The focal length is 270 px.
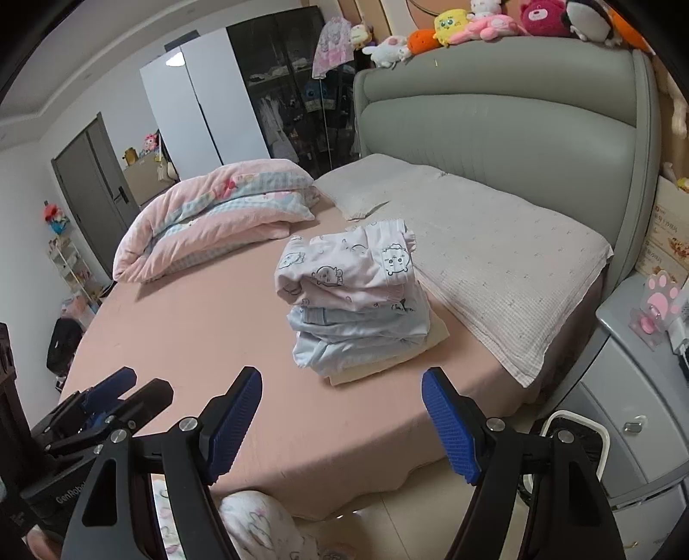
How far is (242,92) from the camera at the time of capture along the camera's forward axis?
139.9 centimetres

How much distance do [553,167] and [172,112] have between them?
7.351ft

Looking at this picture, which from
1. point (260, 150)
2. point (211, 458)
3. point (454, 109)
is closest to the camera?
point (211, 458)

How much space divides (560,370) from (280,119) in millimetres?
2243

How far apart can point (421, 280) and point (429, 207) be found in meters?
0.271

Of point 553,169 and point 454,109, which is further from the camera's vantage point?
point 454,109

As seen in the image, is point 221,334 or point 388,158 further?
point 388,158

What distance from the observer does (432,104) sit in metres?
0.748

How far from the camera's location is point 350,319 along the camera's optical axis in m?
0.343

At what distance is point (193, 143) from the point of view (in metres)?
1.496

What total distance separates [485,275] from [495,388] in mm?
205

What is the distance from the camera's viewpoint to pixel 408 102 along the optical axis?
885 millimetres

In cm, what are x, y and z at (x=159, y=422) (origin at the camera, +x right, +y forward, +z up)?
(-41.0, 43.2, -27.2)

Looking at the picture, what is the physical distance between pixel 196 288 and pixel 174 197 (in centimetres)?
37.1

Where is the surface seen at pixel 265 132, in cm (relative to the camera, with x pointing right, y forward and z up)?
(-60.6, 168.7, 128.2)

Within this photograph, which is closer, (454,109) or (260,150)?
(454,109)

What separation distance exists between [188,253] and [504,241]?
1.008 m

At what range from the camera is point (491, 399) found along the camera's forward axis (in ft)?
1.349

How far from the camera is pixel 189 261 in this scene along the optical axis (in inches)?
36.66

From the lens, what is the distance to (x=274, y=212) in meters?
0.808

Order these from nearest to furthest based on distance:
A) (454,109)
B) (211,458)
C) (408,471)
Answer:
(211,458) → (408,471) → (454,109)

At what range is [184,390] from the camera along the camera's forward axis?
491 mm

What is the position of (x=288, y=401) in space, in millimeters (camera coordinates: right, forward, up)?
(-96, 424, -175)
